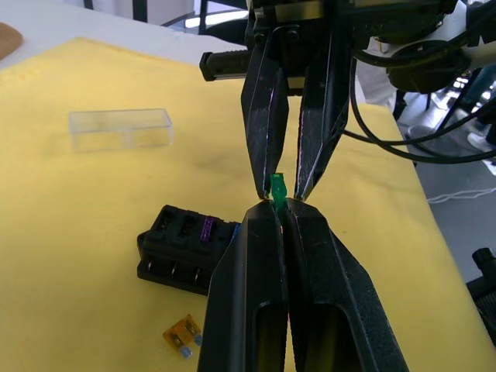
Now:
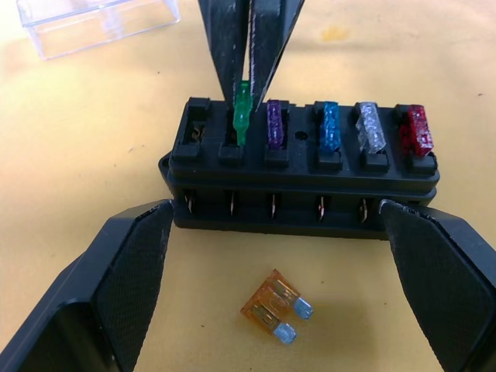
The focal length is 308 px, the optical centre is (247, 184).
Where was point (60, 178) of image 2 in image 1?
[69, 235]
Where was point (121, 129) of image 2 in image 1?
[116, 211]
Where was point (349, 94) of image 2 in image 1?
hidden
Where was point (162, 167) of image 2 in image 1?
[138, 239]
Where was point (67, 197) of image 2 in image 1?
[71, 248]
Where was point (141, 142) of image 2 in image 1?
[127, 222]
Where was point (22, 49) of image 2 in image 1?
[60, 141]
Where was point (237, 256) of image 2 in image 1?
[169, 303]
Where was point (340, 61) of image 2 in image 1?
hidden
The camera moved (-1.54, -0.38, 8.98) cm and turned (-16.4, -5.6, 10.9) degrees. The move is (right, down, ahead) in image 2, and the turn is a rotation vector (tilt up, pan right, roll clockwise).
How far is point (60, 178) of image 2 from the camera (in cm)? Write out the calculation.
In image 1: (69, 235)
Lens distortion: small
Corrected for the turn = (69, 235) rotated by (16.4, 5.6, -10.9) degrees = (114, 174)
Parallax in x = 114 - 60 = 54 px
Pixels from centre = 114 - 247 = -133 px
Depth = (focal length * move right - pixels from centre * move ahead) / parallax = (308 * (-1.54) - (-133) * 8.98) / 54 = (-474.32 - (-1194.34)) / 54 = 720.02 / 54 = 13.3 cm
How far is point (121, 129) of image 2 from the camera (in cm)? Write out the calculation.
In image 1: (116, 211)
Lens distortion: small
Corrected for the turn = (116, 211) rotated by (16.4, 5.6, -10.9) degrees = (149, 144)
Parallax in x = 149 - 121 = 28 px
Pixels from centre = 149 - 247 = -98 px
Depth = (focal length * move right - pixels from centre * move ahead) / parallax = (308 * (-1.54) - (-98) * 8.98) / 28 = (-474.32 - (-880.04)) / 28 = 405.72 / 28 = 14.5 cm
